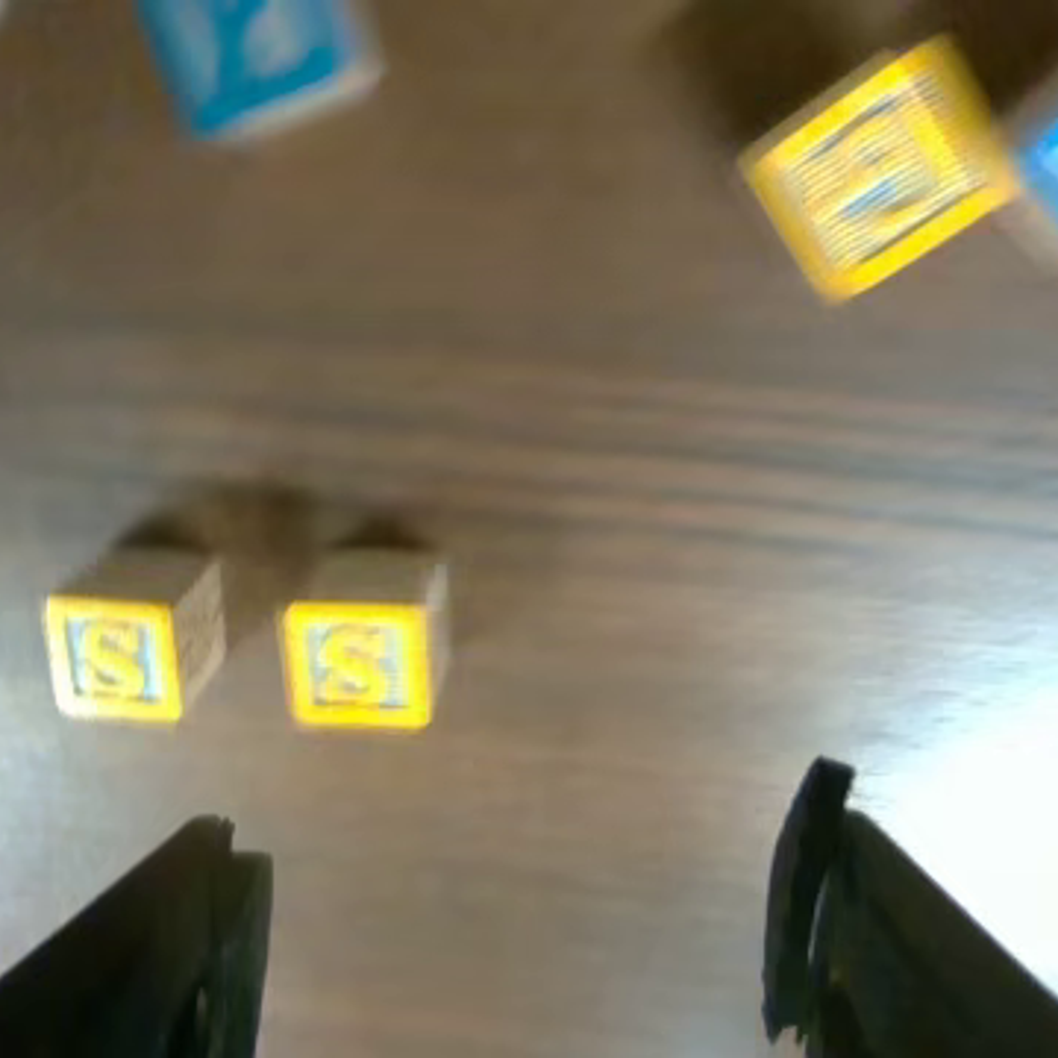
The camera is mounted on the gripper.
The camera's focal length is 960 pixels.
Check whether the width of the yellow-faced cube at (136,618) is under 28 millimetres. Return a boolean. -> false
